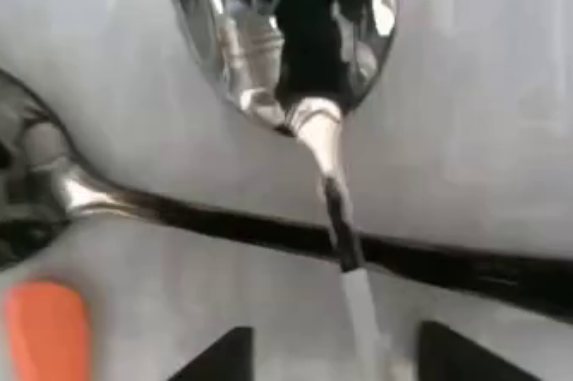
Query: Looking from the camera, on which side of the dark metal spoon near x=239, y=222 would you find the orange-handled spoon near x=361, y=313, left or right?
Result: right
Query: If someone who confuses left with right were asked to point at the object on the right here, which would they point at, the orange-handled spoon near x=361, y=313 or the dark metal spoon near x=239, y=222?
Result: the dark metal spoon
